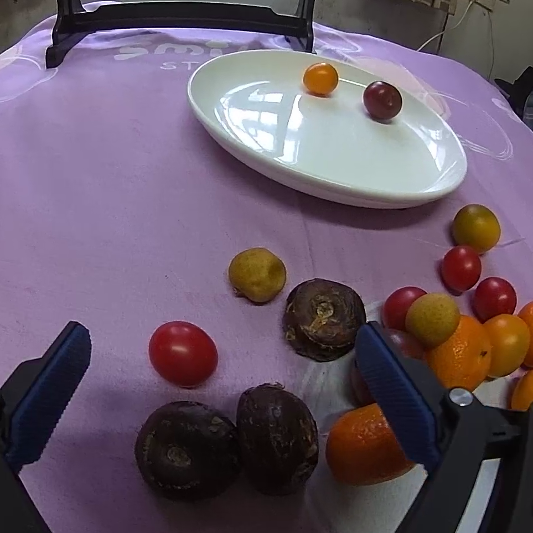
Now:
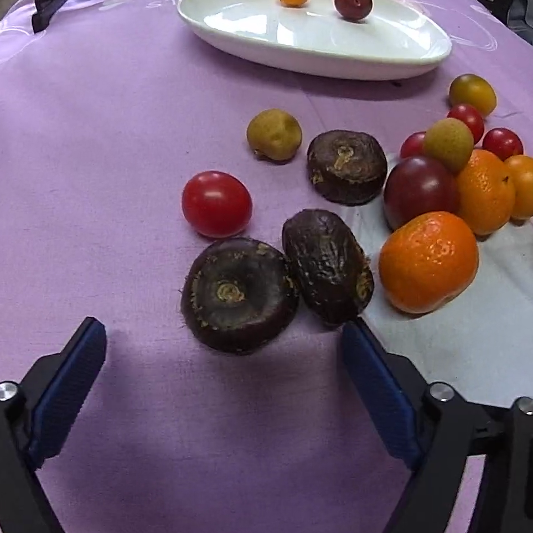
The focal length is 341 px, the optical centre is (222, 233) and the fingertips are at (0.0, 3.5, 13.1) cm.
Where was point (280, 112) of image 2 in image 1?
[267, 253]
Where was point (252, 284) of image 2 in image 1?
[199, 454]
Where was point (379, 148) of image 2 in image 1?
[362, 308]
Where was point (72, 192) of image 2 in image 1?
[48, 297]
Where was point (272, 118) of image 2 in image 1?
[257, 262]
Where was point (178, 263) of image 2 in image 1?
[138, 402]
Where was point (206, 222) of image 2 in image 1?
[170, 372]
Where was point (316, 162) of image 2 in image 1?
[293, 316]
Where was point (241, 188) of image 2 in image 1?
[209, 344]
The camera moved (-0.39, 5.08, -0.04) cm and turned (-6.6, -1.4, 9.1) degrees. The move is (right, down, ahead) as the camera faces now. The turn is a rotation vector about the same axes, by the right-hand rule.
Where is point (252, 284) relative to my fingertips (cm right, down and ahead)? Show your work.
In image 1: (199, 454)
Lens distortion: too large to triangulate
Depth ≈ 11.5 cm
Right of the camera = (x − centre x) × depth / focal length = (252 − 222) × 11.5 / 341 = 1.0 cm
Down from the camera = (y − centre y) × depth / focal length = (284 − 233) × 11.5 / 341 = 1.7 cm
From the fingertips = (right, down, depth) − fingertips = (1.0, 1.7, 11.5) − (0.0, 3.5, 13.1) = (1.0, -1.8, -1.6) cm
Between the fingers? no
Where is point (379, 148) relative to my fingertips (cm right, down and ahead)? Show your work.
In image 1: (362, 308)
Lens distortion: too large to triangulate
Depth ≈ 15.6 cm
Right of the camera ≈ 8.0 cm
Down from the camera ≈ -4.3 cm
From the fingertips = (right, down, depth) − fingertips = (8.0, -4.3, 15.6) − (0.0, 3.5, 13.1) = (8.0, -7.8, 2.5) cm
Between the fingers? no
